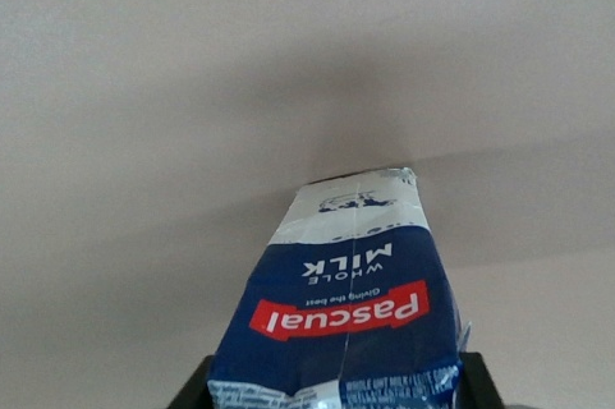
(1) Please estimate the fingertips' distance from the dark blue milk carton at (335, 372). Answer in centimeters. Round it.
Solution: 2 cm, roughly.
